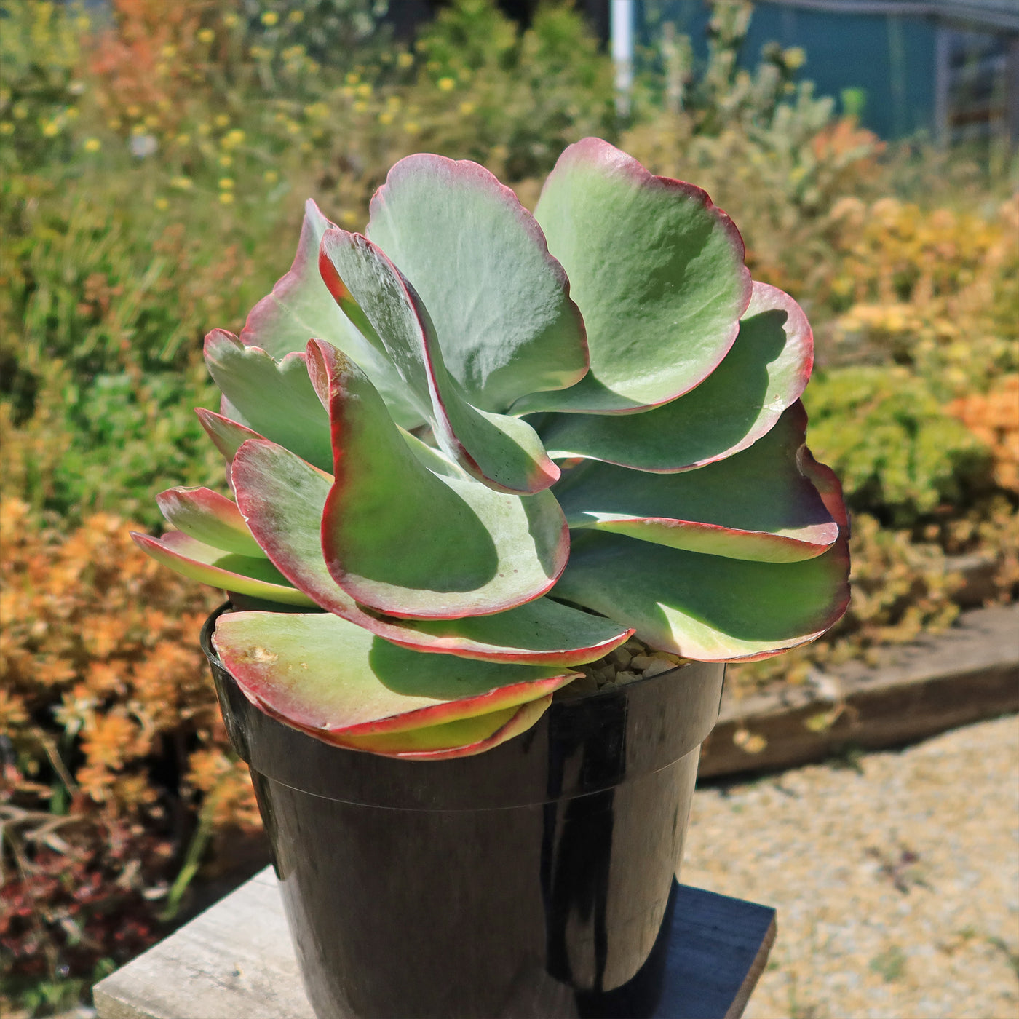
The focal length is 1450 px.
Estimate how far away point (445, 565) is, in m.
0.430
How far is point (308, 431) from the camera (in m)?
0.491
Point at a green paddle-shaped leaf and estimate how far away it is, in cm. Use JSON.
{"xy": [470, 638], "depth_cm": 42.1}
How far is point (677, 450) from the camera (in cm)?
46.5
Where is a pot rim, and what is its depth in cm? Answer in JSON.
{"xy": [504, 768], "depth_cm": 43.8}
